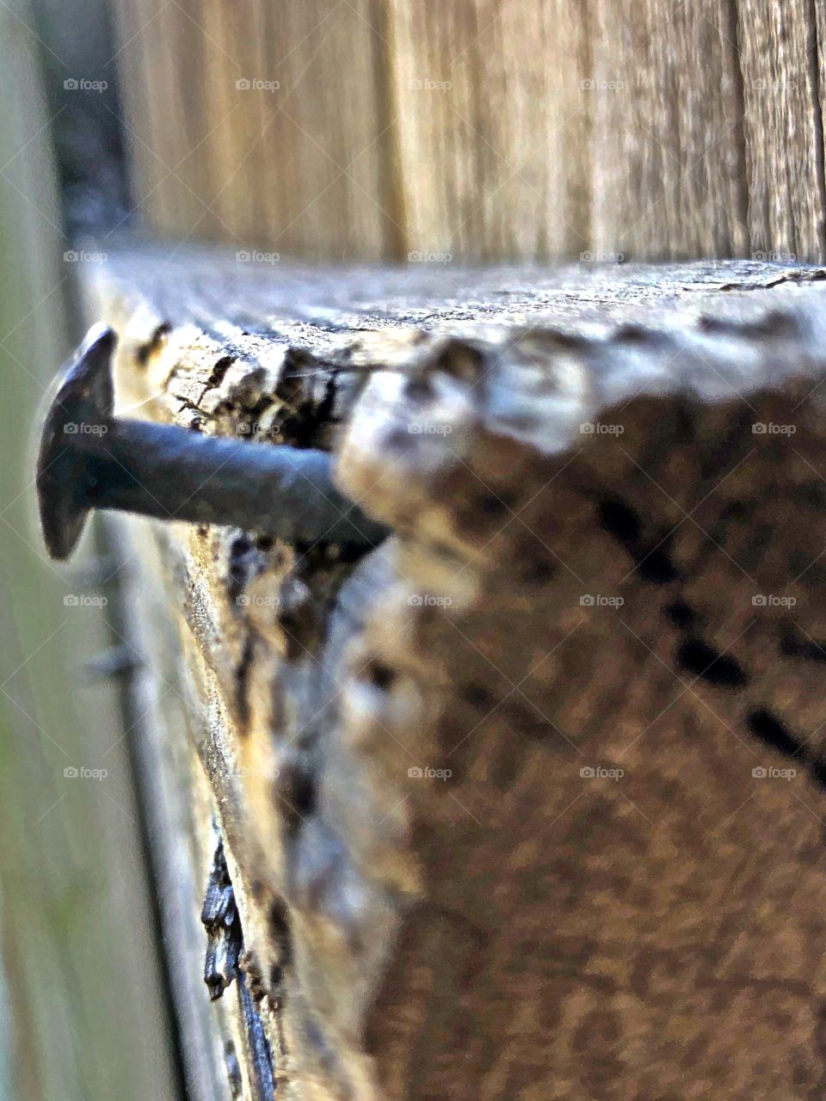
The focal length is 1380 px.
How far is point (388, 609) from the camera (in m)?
0.05
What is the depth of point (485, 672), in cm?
4.8
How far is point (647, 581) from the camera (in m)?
0.05
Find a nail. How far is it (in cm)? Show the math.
Pixel: (176, 471)
Opposite edges: (44, 435), (385, 527)
Span in pixels = sqrt((385 - 44)^2 + (527 - 435)^2) = 353 px
Actual span ≈ 1.3 cm
Depth = focal length * actual span / span in pixels = 1380 * 1.3 / 353 = 5.1 cm
